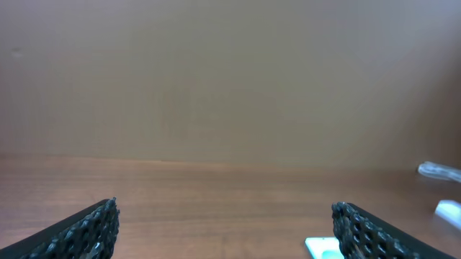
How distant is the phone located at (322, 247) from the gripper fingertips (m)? 0.375 m.
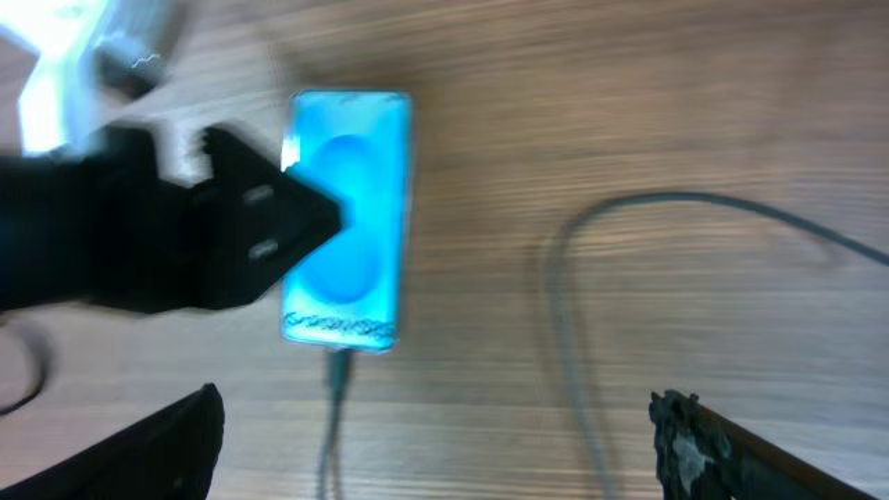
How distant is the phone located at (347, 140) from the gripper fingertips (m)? 0.191 m.
